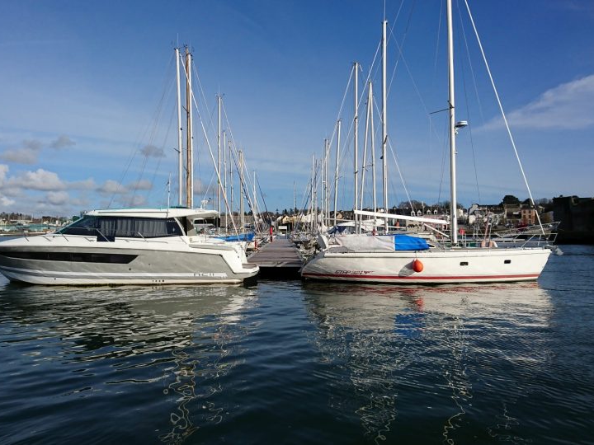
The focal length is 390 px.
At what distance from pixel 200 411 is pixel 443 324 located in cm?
713

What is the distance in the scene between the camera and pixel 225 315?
35.6ft

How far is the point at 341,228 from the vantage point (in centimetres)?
2667

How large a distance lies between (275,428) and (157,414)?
58.6 inches

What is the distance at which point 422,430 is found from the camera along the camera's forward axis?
446 centimetres

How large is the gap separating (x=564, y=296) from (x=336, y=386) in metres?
13.2

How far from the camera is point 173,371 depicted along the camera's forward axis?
6269 millimetres

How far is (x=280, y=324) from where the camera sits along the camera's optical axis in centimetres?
997

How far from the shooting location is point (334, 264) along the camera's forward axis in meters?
17.0

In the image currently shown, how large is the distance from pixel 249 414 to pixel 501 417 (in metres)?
3.06

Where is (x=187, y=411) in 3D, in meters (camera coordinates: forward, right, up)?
(4.82, -1.36, -2.35)

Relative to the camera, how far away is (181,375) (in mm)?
6105

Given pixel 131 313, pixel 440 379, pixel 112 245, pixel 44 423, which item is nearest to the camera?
pixel 44 423

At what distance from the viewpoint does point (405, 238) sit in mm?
17076

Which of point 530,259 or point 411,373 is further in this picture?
point 530,259

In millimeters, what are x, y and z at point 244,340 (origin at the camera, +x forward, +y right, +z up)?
(8278, -1121, -2512)

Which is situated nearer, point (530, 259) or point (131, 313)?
point (131, 313)

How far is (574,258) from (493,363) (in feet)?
119

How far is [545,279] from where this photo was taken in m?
20.3

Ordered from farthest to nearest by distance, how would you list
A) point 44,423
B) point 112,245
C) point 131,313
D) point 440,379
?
1. point 112,245
2. point 131,313
3. point 440,379
4. point 44,423

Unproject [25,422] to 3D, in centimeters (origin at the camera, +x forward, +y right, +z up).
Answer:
(447, -319, -235)

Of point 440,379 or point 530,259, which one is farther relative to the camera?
point 530,259

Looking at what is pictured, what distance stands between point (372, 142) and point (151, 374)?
76.9 feet
